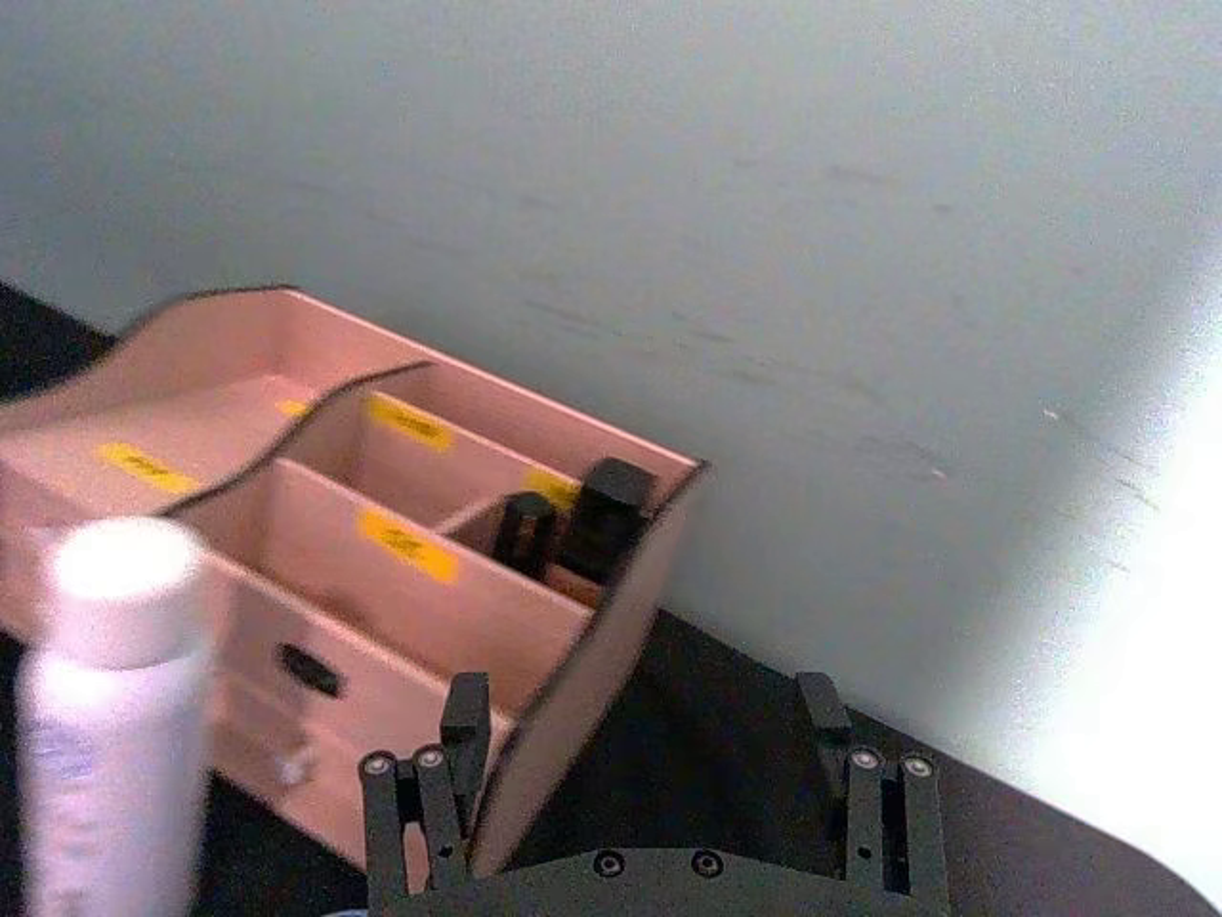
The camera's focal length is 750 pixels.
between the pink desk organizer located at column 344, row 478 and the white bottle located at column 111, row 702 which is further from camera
pink desk organizer

